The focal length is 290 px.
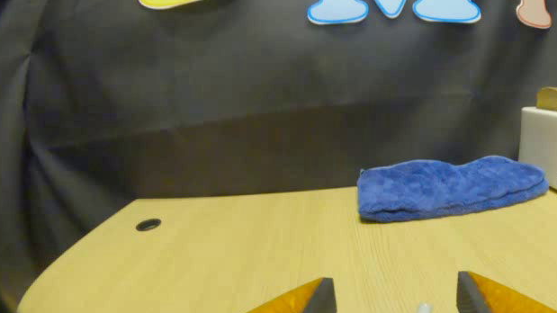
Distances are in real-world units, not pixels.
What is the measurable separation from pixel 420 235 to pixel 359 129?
0.917 ft

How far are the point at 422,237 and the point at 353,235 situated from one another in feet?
0.334

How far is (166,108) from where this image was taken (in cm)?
60.2

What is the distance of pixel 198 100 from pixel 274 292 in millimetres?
450

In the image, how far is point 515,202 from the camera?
0.350 m

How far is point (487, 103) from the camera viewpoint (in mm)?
487

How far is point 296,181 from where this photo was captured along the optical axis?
608mm

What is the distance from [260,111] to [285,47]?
15.3cm

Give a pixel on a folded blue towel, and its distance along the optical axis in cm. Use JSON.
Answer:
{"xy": [449, 187], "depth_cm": 42.9}

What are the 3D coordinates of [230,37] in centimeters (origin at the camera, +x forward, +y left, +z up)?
(55.4, 11.9, 27.3)

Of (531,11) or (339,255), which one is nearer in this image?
(339,255)

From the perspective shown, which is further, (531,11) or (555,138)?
(531,11)

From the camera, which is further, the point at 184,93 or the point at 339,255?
the point at 184,93

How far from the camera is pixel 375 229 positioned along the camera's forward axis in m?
0.399

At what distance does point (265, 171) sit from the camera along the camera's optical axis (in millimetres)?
612

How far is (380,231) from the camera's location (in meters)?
0.390

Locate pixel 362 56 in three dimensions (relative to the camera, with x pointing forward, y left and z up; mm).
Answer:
(517, -152, 226)

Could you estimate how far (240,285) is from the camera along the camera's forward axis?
0.317 m

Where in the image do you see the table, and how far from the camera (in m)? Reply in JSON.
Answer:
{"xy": [247, 257], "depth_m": 0.384}
